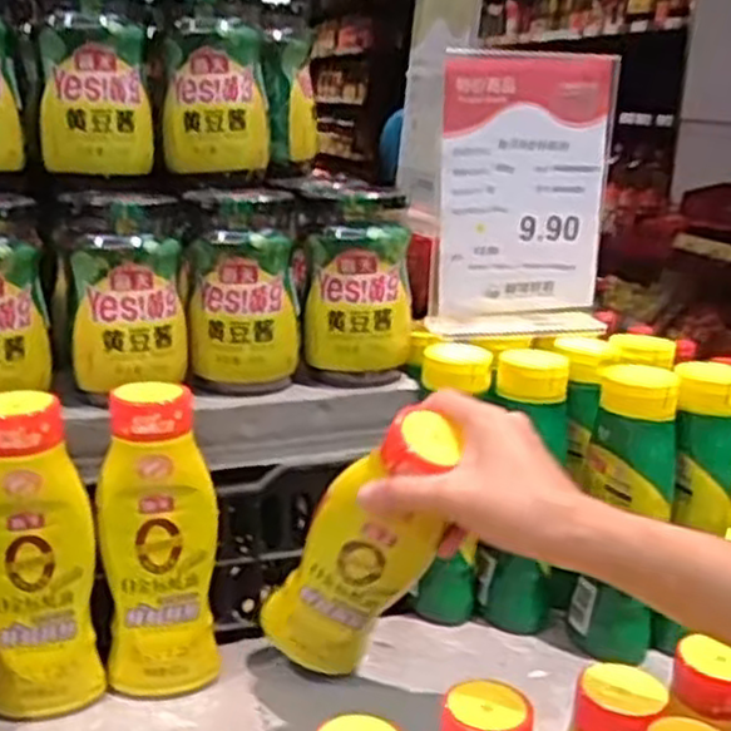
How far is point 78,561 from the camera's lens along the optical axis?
59.3cm

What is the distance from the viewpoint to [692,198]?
8.660 ft

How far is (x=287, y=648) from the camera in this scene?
2.116 ft

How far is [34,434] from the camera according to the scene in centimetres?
56.2

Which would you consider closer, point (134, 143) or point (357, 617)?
point (357, 617)

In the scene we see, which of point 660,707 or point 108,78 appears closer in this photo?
point 660,707

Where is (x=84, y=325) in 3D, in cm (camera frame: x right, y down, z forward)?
(-19.5, -2.8, 63.5)

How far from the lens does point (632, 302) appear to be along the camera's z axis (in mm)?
2711

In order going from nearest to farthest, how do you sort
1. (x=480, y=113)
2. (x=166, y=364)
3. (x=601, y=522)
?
(x=601, y=522) → (x=166, y=364) → (x=480, y=113)

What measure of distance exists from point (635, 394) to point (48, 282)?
0.437m

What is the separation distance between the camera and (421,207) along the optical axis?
89.6 cm

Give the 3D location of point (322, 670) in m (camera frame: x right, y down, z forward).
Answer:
(-0.031, 0.220, 0.650)

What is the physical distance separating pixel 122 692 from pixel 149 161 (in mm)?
395

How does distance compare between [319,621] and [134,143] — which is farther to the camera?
[134,143]

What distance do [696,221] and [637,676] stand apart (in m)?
2.218

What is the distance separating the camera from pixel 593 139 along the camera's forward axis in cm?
77.2

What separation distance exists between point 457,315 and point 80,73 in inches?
13.71

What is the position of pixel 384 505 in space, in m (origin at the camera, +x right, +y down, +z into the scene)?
(0.011, 0.084, 0.544)

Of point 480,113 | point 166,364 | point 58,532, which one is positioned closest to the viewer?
point 58,532

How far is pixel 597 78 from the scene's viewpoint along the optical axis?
75.8 cm

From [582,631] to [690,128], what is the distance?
233.0cm

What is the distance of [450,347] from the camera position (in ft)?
2.404

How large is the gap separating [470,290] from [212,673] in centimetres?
37.2
